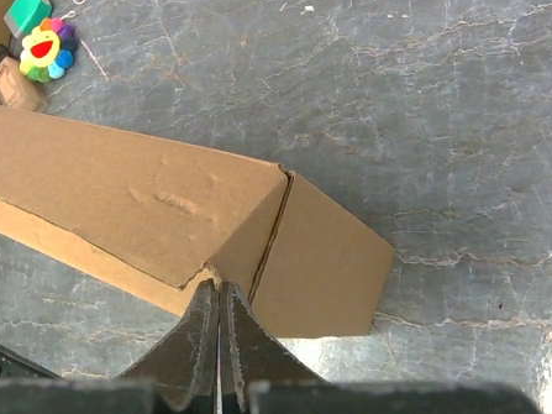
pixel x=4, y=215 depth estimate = 20.1 centimeters.
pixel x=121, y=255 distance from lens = 13.9 centimeters.
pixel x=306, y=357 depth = 33.7 centimeters.
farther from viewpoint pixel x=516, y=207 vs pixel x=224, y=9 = Pixel x=224, y=9.
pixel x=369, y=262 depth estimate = 27.5 centimeters.
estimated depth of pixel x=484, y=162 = 31.1 centimeters.
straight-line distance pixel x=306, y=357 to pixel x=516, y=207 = 16.4 centimeters.
